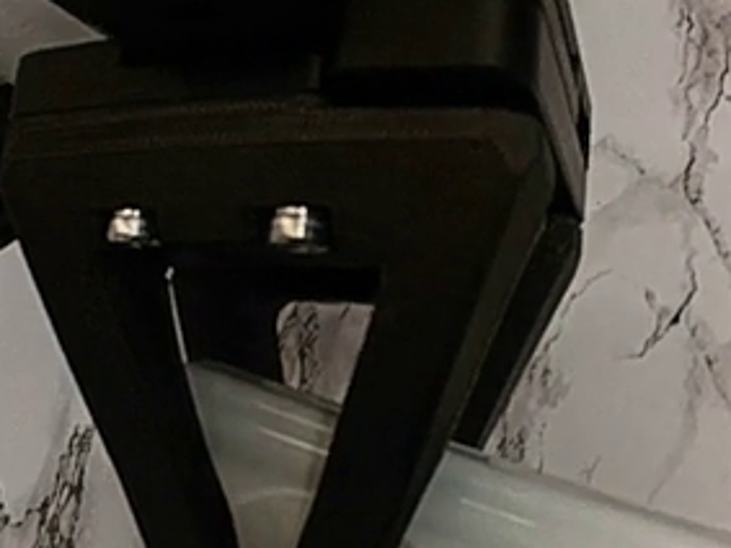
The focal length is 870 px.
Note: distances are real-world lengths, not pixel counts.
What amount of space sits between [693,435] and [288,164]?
6.53 inches

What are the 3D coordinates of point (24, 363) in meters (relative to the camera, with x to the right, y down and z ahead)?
(-0.138, 0.033, 0.335)

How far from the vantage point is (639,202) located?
247mm

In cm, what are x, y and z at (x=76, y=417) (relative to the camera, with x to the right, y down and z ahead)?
(-10.9, 5.1, 31.2)

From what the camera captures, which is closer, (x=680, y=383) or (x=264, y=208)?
(x=264, y=208)

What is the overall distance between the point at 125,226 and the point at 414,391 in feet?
0.126

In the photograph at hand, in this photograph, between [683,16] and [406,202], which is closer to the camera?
[406,202]

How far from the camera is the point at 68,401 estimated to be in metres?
0.316

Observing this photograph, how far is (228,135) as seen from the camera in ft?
0.303

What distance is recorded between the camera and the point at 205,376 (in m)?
0.121

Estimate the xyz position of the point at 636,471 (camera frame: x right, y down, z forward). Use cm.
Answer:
(7.2, 5.2, 21.9)

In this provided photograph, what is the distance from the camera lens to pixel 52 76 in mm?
104

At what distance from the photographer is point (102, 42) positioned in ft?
0.336

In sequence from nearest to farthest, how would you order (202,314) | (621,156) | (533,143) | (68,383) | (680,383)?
(533,143) → (202,314) → (680,383) → (621,156) → (68,383)

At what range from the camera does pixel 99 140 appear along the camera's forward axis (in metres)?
0.098

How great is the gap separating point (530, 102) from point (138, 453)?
0.208ft

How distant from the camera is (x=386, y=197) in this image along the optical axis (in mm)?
88

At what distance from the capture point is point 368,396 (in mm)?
94

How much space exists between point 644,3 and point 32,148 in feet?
0.749

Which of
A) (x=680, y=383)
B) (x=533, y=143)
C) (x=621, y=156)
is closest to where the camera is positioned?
(x=533, y=143)

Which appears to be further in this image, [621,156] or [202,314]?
[621,156]

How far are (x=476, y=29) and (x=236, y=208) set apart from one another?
0.105 ft
